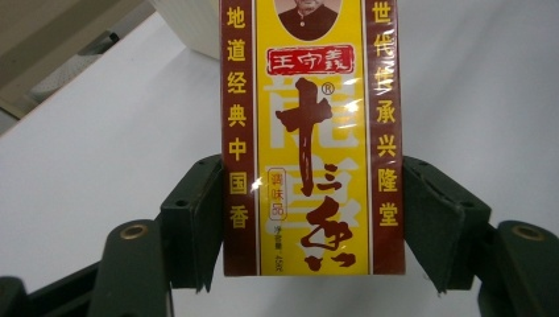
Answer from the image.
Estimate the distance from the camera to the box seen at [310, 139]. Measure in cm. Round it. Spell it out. Eight centimetres
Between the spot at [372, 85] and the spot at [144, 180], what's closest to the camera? The spot at [372, 85]
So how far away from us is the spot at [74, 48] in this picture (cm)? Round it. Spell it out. One hundred fourteen centimetres
